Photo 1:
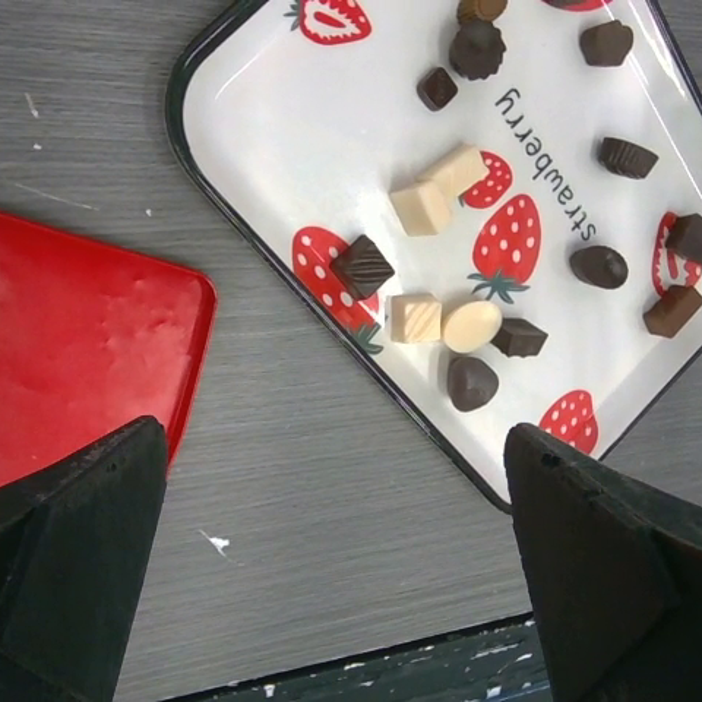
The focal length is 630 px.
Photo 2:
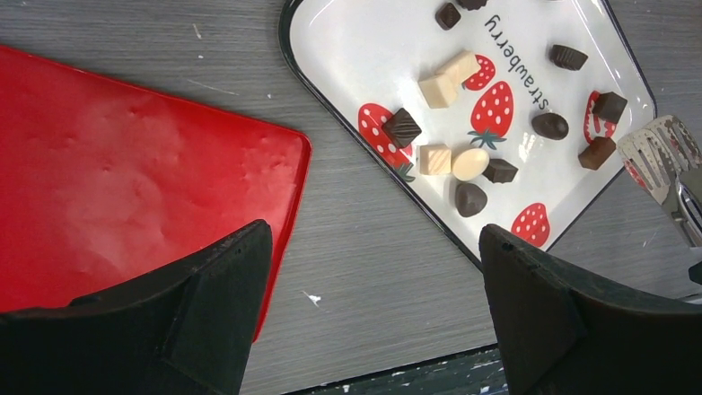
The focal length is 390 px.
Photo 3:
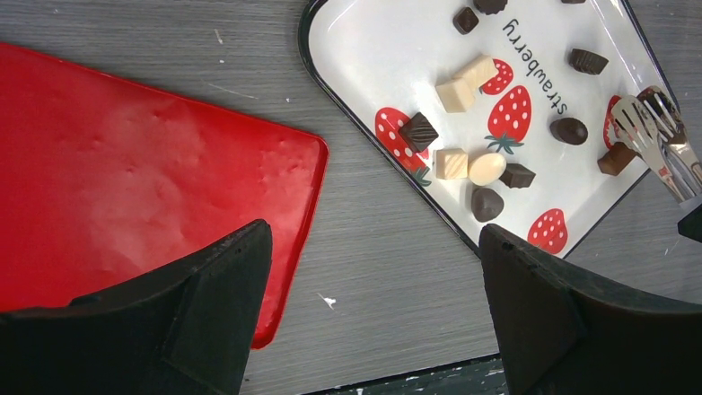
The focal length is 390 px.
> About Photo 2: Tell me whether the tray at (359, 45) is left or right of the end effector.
left
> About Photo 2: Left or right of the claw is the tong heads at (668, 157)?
right
